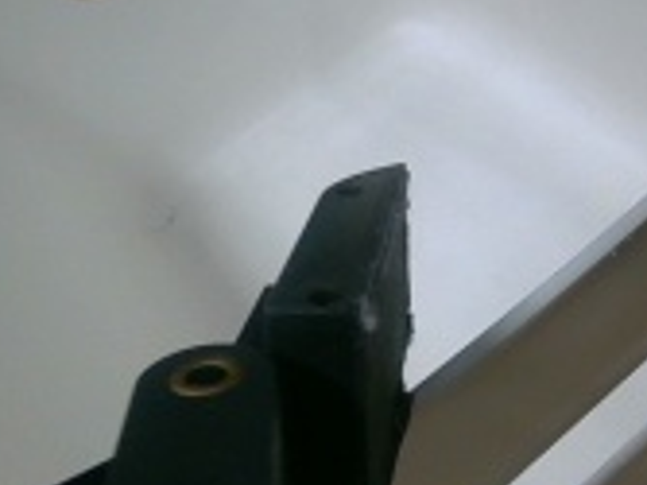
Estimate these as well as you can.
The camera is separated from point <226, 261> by 0.31 metres.
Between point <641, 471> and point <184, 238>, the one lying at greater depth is point <184, 238>.
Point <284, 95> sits 0.35 metres from the camera.
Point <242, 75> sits 0.34 metres from the camera.
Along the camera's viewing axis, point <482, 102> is 0.31 metres out.
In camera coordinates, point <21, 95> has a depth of 0.30 metres.
